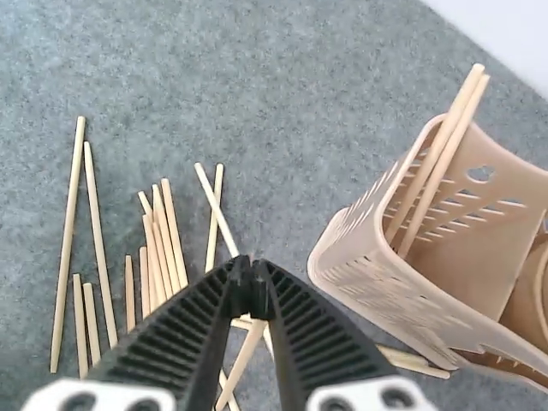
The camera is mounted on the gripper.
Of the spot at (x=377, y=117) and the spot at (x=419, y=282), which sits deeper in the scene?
The spot at (x=377, y=117)
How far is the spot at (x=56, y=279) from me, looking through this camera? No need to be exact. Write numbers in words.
Two hundred eighty millimetres
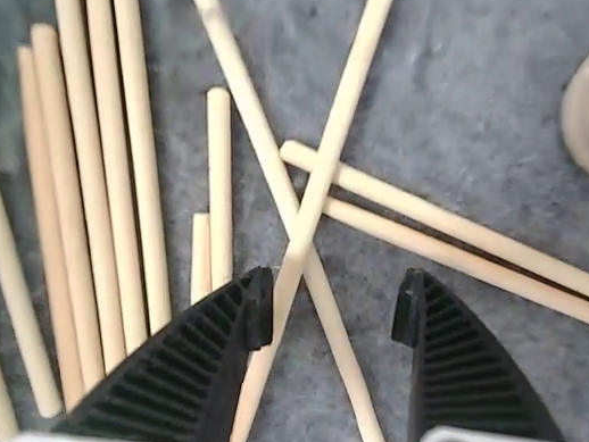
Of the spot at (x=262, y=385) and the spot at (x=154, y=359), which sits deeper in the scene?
The spot at (x=262, y=385)
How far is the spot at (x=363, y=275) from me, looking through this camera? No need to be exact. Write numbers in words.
One hundred forty-one millimetres
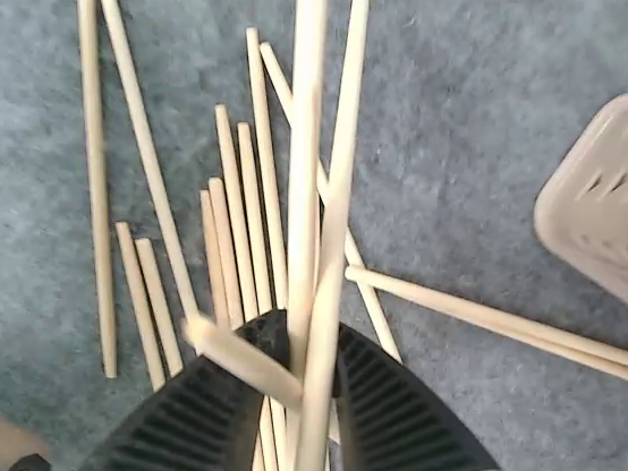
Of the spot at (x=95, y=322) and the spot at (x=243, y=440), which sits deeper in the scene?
The spot at (x=95, y=322)
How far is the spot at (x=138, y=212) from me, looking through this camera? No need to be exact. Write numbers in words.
Two hundred eighteen millimetres
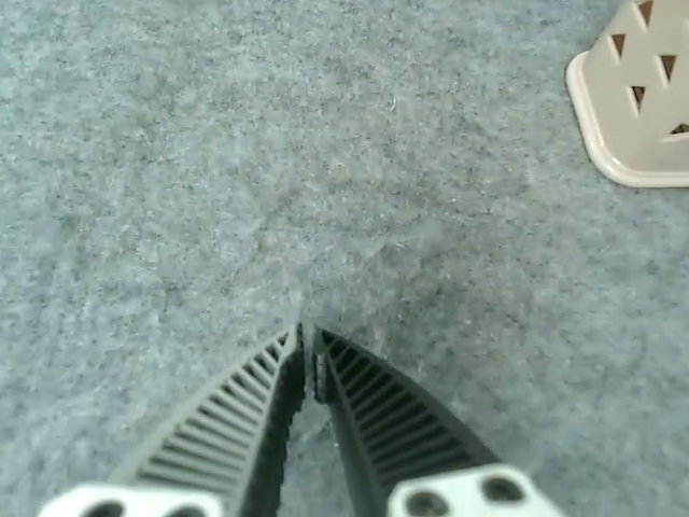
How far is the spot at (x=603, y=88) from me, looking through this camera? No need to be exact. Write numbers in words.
Two hundred seven millimetres
